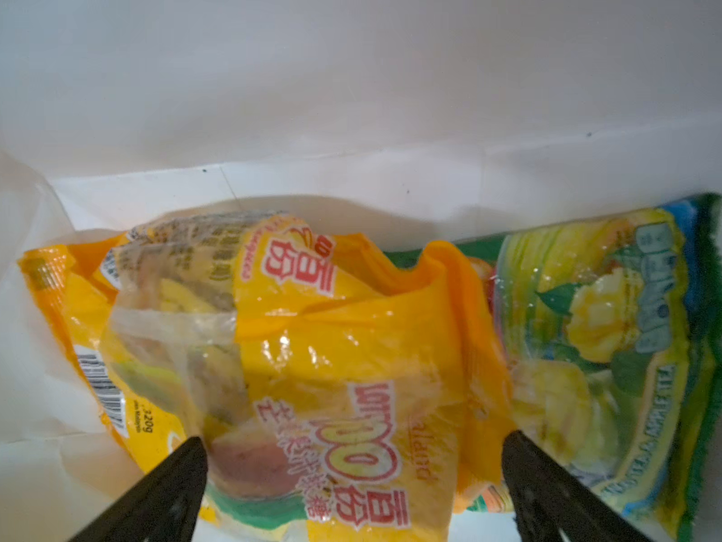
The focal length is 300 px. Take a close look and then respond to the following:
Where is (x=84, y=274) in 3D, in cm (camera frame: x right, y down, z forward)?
(-10.3, 0.1, 11.3)

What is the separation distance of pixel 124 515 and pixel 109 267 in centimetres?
8.0

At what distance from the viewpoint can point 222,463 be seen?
9.9 centimetres

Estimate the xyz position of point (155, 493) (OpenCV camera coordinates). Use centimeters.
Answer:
(-4.8, 4.8, 7.1)

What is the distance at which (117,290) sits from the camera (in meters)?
0.11

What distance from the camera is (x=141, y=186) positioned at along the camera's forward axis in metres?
0.11

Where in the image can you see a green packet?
[599,338]

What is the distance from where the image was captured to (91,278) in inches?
4.45

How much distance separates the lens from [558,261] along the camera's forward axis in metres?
0.12

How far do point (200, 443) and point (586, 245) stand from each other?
14.9cm

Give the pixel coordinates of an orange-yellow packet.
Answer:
(342, 338)

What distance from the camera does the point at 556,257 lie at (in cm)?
11.9

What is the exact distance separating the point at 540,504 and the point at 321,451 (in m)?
0.06

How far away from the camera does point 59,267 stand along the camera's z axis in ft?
0.38

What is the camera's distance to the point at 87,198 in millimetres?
117
